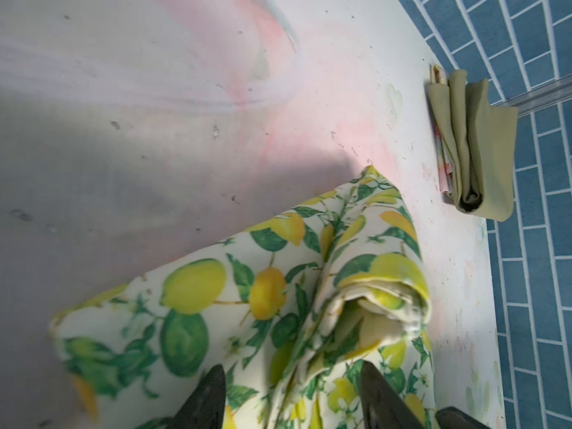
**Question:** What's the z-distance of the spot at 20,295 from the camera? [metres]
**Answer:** 0.084

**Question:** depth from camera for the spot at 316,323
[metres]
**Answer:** 0.100

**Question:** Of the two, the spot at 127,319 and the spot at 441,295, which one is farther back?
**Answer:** spot at 441,295

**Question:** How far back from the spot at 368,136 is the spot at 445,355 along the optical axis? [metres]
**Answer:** 0.058

